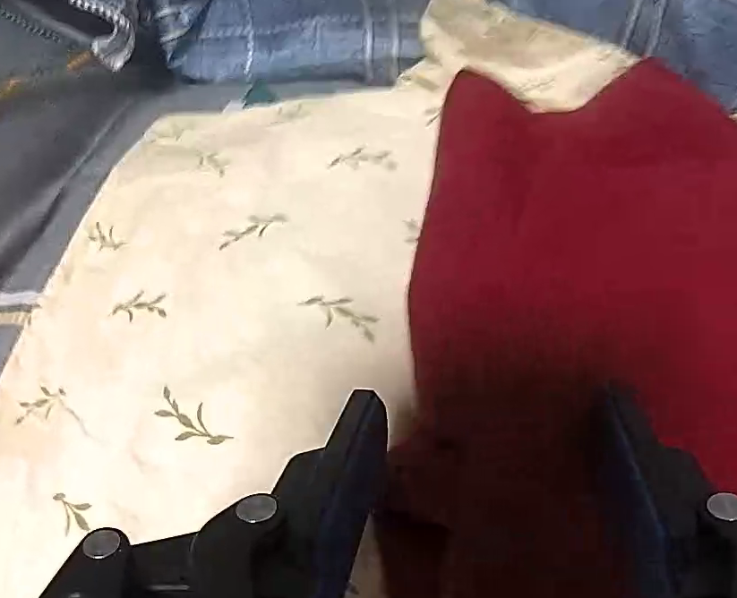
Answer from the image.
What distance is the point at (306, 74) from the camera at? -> About 0.296 m.
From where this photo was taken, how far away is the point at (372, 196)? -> The point at (372, 196) sits about 0.205 m away.
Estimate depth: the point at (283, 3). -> Close to 0.274 m.
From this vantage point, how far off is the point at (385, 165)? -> I'd say 0.215 m.
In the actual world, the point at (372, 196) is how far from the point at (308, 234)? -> That's roughly 0.029 m.
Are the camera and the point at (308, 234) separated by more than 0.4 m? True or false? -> False
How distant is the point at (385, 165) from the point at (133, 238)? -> Just about 0.105 m.
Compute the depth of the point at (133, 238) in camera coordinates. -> Somewhere near 0.208 m.
